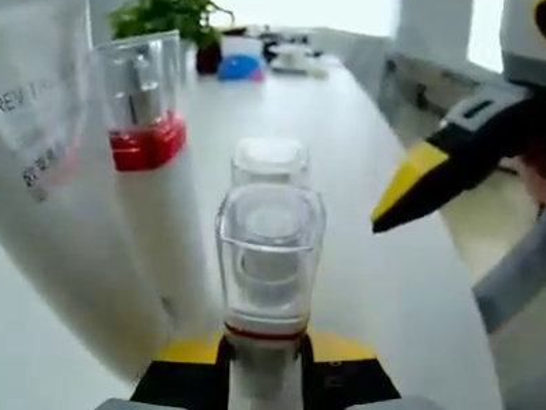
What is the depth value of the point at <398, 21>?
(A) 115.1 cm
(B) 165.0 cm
B
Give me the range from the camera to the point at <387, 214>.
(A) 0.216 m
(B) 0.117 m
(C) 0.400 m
B
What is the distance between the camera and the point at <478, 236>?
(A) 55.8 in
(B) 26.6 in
A
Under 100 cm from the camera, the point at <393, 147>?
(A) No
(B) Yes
B
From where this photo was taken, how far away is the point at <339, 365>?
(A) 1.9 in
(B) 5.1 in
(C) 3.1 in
C
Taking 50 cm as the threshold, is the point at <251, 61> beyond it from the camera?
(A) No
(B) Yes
B
